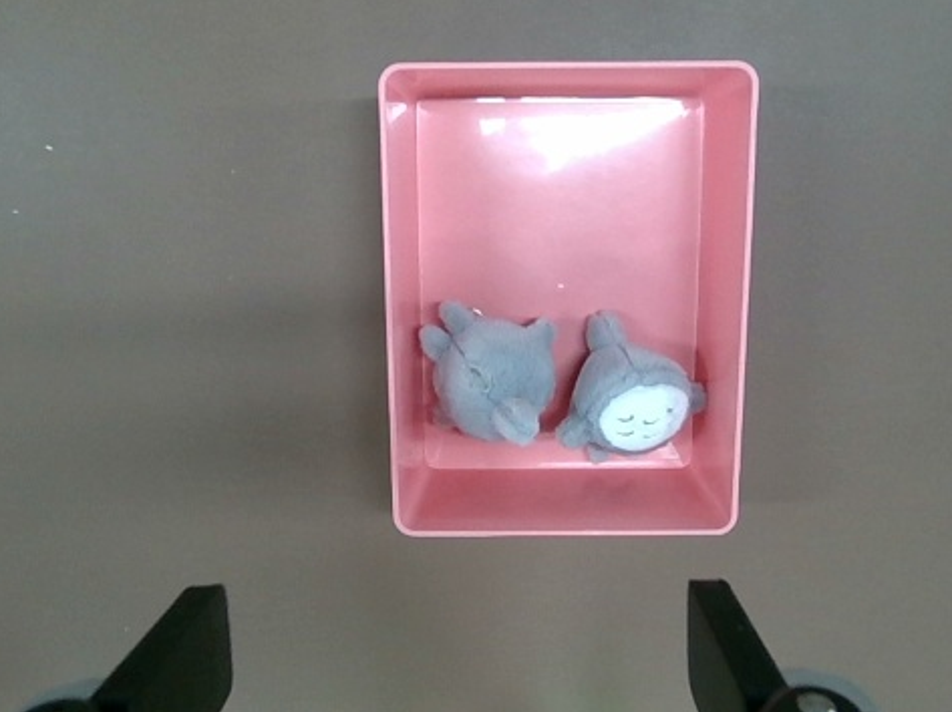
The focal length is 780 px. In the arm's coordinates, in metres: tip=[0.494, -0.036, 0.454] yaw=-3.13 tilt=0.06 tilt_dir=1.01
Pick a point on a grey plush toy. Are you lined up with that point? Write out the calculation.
Grey plush toy: pixel (494, 365)
Going straight down, the gripper lands at: (509, 291)
Gap right in the picture ≈ -0.011 m
Gap up in the picture ≈ -0.044 m
Picture right, in the arm's axes = (cos(yaw), sin(yaw)) = (cos(-3.13), sin(-3.13)) = (-1.000, -0.012)
Picture up, in the arm's axes = (-sin(yaw), cos(yaw)) = (0.012, -1.000)
Move = gap right * picture right + gap up * picture up = -0.011 * (-1.000, -0.012) + (-0.044) * (0.012, -1.000) = (0.010, 0.044) m
New position = tip + move = (0.494, -0.036) + (0.010, 0.044) = (0.504, 0.008) m
Length of the move = sqrt(0.010^2 + 0.044^2) = 0.045 m
Lined up (within 0.02 m)? 0.045 >= 0.02, so no
